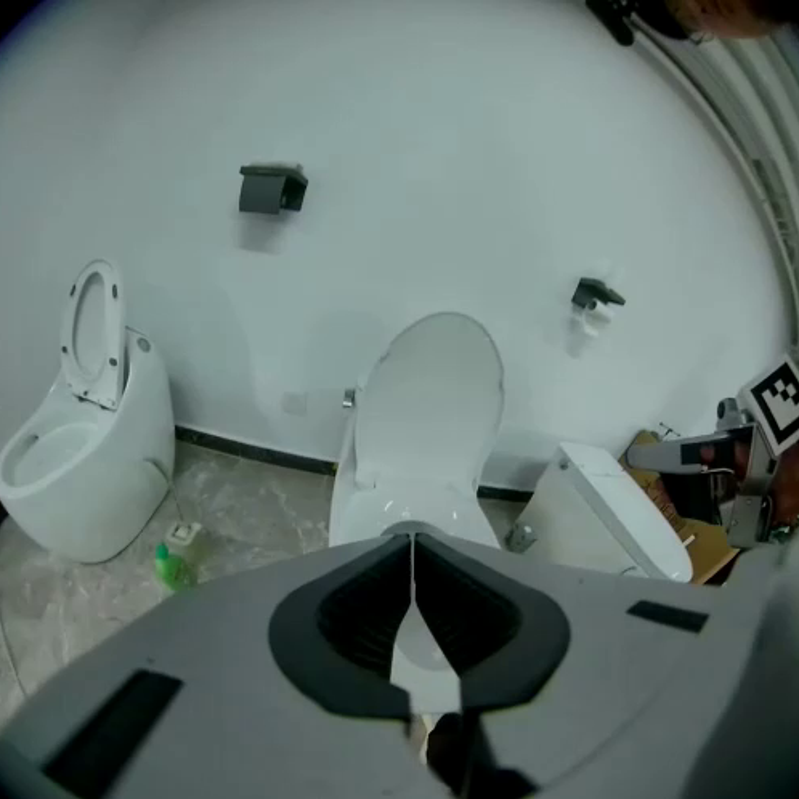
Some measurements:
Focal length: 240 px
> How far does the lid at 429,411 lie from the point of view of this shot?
56.2 cm.
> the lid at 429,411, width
33.9 cm.
